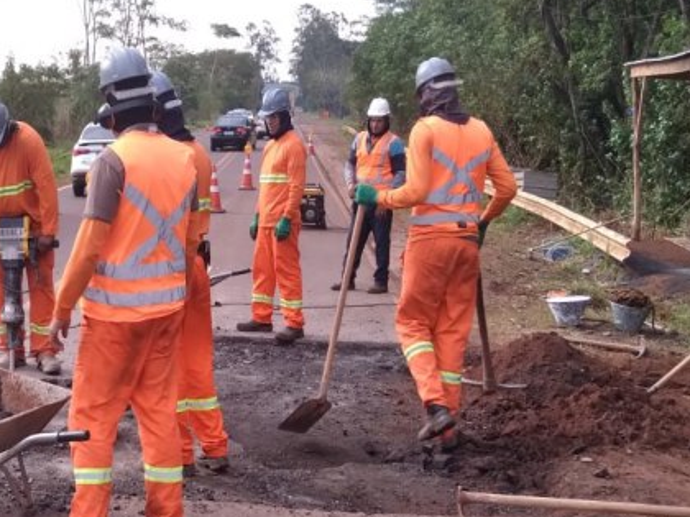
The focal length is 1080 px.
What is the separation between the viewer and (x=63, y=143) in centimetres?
4317

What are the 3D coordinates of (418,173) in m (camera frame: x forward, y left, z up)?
(5.96, -0.40, 0.47)

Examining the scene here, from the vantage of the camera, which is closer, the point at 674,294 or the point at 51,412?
the point at 51,412

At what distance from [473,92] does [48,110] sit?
24.8 meters

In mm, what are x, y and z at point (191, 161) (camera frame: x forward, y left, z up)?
(4432, 630, 397)

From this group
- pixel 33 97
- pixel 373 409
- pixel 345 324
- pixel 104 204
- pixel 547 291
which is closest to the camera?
pixel 104 204

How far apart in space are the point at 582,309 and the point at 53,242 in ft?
14.9

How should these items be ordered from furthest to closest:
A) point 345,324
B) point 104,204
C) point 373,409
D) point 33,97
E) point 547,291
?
1. point 33,97
2. point 547,291
3. point 345,324
4. point 373,409
5. point 104,204

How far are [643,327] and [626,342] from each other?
481 millimetres

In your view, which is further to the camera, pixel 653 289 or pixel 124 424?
pixel 653 289

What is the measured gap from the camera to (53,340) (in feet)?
14.5

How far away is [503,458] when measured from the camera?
5.91 metres

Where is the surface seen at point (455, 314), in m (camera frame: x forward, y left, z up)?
(6.10, -0.62, -0.31)

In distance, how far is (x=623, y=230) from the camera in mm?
15352

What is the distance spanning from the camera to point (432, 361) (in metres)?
5.94

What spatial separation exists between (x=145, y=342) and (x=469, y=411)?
306 cm

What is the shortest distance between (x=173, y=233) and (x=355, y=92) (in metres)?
45.5

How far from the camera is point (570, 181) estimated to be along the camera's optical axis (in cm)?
1915

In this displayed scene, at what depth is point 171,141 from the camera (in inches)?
176

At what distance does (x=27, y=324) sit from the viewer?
342 inches

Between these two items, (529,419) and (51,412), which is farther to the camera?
(529,419)

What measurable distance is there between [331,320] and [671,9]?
10.6 m

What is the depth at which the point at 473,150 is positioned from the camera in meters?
6.09
